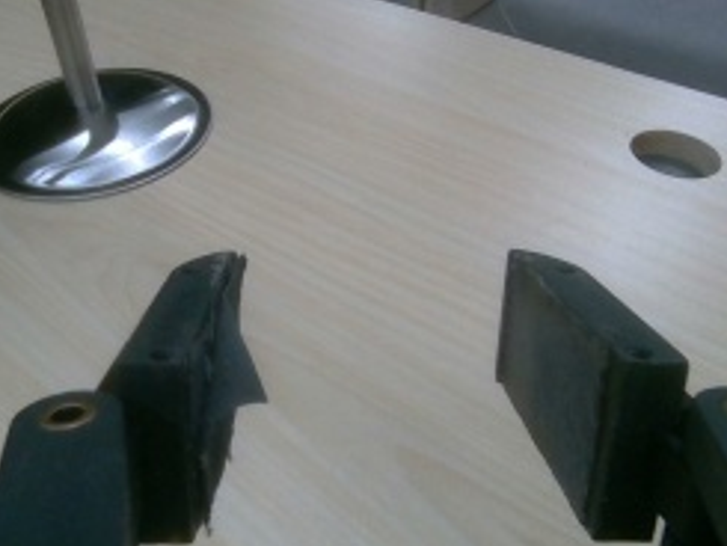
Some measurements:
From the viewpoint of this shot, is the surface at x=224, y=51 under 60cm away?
yep
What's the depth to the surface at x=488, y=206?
34.9cm
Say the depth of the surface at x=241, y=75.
44.1cm
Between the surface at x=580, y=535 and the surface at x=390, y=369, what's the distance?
9.1cm
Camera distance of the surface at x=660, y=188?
36.5cm
